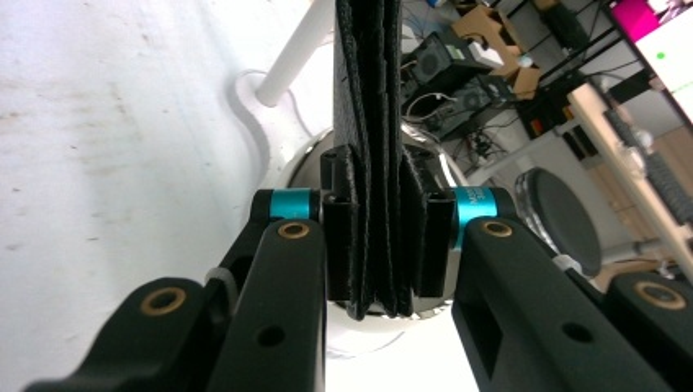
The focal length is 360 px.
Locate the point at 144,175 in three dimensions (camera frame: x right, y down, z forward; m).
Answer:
(-0.132, -0.013, 0.232)

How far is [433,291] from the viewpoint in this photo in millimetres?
90

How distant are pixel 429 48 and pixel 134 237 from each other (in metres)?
1.509

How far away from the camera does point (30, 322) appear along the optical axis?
0.558 ft

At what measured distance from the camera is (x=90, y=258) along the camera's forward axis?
0.195 m

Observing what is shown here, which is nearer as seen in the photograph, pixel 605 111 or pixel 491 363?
pixel 491 363

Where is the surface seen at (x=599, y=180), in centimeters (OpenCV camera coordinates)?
(111.5, -6.6, 155.7)

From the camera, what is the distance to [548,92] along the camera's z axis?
2.512 meters

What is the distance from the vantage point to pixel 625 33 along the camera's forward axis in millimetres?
1295

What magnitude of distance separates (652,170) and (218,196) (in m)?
1.473

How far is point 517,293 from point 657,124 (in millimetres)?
2598

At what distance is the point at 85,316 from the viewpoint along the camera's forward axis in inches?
7.20

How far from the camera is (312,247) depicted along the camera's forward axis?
68mm

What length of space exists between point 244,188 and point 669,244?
4.278 ft

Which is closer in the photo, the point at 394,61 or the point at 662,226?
the point at 394,61

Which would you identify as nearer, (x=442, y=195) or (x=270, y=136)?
(x=442, y=195)

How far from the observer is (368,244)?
93mm

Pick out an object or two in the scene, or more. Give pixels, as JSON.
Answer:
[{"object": "folded black wallet", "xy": [368, 123]}]
